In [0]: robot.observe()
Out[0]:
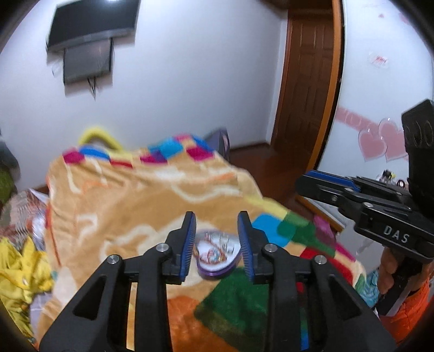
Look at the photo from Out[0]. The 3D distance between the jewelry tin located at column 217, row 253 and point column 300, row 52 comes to 215 centimeters.
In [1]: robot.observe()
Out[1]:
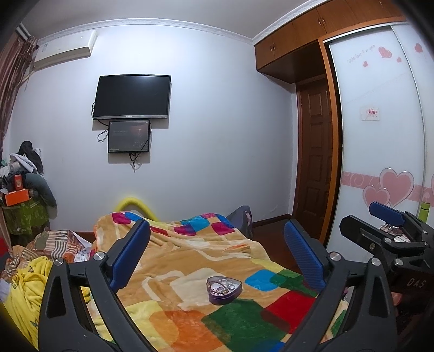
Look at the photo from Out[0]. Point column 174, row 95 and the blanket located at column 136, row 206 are 123 centimeters apart.
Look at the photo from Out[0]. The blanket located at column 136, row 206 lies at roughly 35 centimeters from the camera.
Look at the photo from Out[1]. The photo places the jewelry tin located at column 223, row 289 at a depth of 39 centimeters.
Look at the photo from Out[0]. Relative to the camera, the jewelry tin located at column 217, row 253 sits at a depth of 28 centimeters.
